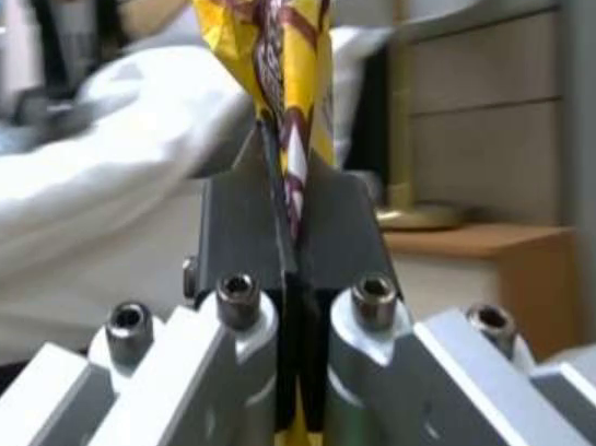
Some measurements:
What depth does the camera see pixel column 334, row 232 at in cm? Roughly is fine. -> 11 centimeters
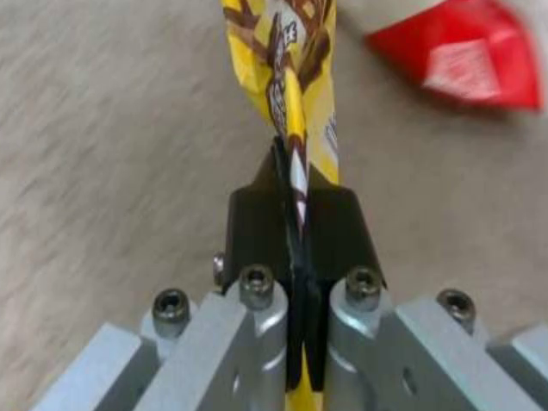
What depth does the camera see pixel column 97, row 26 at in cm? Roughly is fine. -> 20 centimeters
